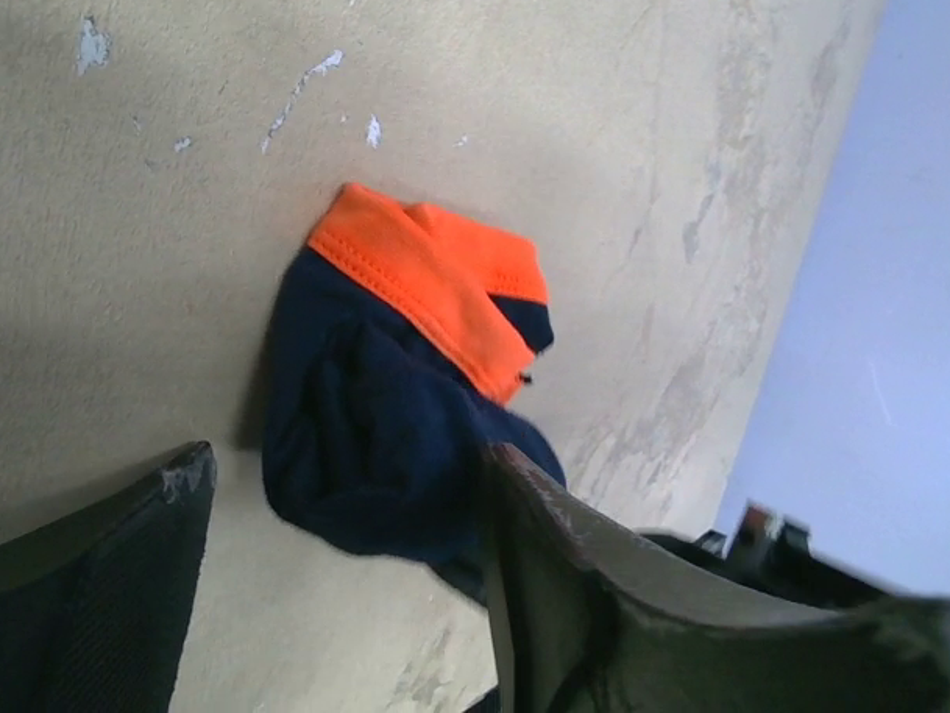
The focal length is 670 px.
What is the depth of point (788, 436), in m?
0.668
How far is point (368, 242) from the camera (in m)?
0.160
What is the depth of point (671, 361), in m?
0.412
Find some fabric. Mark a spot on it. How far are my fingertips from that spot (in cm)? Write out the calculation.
Where the fingertips would meet: at (358, 459), depth ≈ 14.8 cm
Fabric: at (409, 329), depth ≈ 16.3 cm
Forward = object depth − fingertip depth = 16.3 − 14.8 = 1.5 cm
Right of the fingertips ≈ 1.2 cm
Down from the fingertips ≈ -2.9 cm
Straight-line distance = √(forward² + right² + down²) = √(1.5² + 1.2² + (-2.9)²) = 3.5 cm
